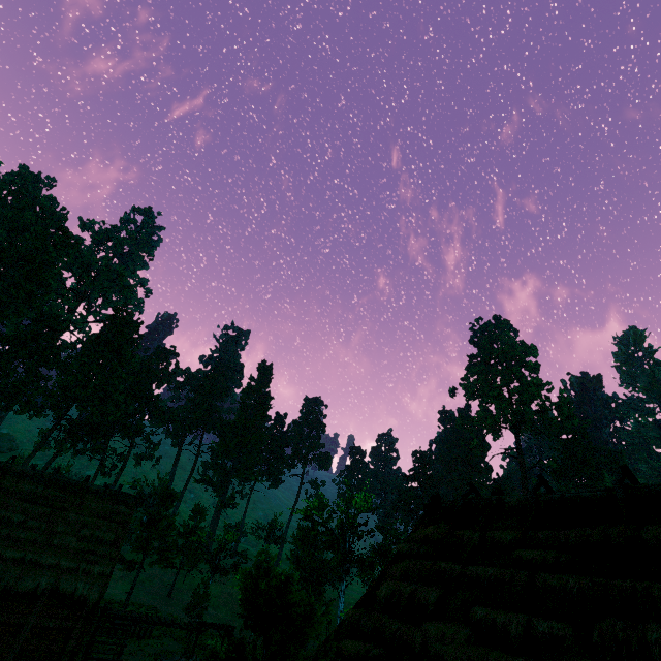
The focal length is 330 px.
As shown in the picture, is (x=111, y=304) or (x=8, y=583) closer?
(x=8, y=583)

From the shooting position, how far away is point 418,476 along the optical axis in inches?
2327

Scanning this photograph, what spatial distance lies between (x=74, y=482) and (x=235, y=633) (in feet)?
75.4

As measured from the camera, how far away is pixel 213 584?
4053 cm

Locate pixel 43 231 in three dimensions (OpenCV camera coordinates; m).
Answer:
(-37.45, -12.89, 43.19)

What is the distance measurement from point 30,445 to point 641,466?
423ft

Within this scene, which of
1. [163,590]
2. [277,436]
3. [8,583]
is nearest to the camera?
[8,583]

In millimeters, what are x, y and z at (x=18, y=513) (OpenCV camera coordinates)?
(-15819, 9282, 16734)

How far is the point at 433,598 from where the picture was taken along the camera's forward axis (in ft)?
20.8

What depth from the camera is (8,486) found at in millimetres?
17703

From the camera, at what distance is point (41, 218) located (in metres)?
44.2

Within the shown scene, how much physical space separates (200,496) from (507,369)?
73.1 m

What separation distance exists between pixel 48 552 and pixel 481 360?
65.8m

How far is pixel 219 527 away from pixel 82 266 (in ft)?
184

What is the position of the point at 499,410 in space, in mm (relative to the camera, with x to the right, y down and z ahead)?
(28341, 13434, 55469)

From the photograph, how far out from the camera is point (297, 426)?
6606cm

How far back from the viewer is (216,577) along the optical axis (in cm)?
4203

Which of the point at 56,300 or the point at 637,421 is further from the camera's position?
the point at 637,421

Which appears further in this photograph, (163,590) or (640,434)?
(640,434)

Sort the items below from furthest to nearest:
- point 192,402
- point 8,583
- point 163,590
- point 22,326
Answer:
point 192,402
point 22,326
point 163,590
point 8,583

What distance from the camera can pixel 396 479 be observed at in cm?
6694

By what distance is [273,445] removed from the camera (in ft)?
197

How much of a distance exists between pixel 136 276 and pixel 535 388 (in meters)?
76.8
